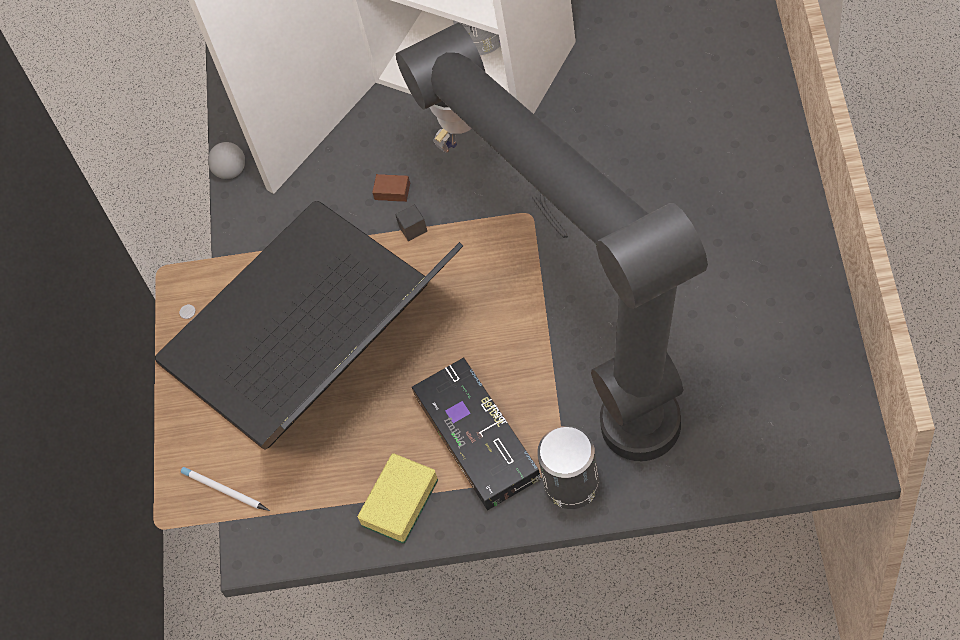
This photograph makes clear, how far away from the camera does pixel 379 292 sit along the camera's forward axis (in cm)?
242.8

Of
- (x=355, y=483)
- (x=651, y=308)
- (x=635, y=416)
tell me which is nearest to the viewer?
(x=651, y=308)

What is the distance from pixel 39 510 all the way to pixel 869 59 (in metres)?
2.057

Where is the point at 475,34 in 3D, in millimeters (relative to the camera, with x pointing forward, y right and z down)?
(2573, -7, -439)

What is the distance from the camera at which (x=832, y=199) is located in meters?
2.378

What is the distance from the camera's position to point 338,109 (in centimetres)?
258.5

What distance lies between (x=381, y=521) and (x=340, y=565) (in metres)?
0.083

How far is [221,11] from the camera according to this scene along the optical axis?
222.5 cm

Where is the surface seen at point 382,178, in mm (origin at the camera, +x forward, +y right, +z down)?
(2519, -147, -213)

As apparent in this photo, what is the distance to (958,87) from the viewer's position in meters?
3.592

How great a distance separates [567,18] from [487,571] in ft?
3.701

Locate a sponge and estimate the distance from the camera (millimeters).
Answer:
[398,498], 2239 millimeters

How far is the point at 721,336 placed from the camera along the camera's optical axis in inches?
92.04

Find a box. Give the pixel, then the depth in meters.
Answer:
(476, 433), 2.273 meters

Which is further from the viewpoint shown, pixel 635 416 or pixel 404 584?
pixel 404 584

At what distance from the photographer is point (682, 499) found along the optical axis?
2.224 metres

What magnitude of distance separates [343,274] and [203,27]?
43.0 centimetres

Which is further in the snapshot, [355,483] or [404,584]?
[404,584]

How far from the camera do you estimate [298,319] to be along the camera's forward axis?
242.2 centimetres
